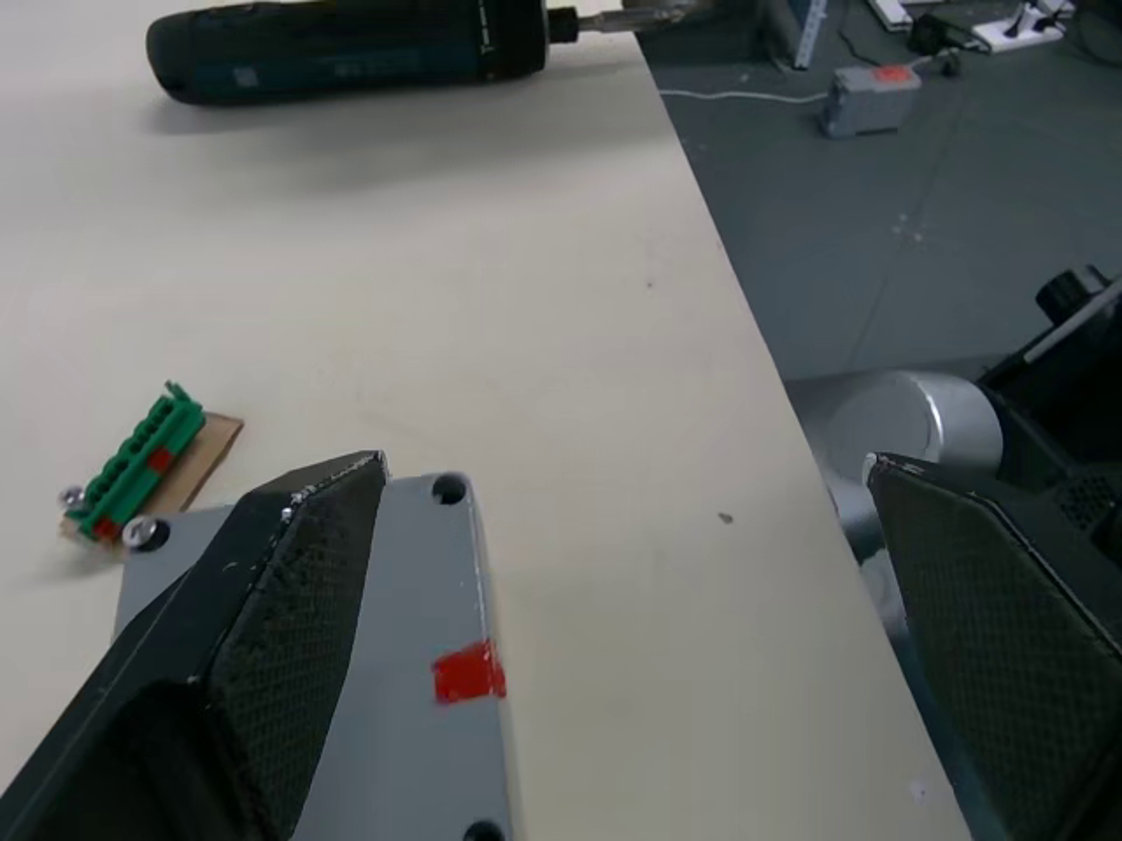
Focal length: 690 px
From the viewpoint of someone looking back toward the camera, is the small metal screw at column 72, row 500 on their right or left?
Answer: right
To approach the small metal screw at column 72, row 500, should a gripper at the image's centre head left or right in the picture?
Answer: left
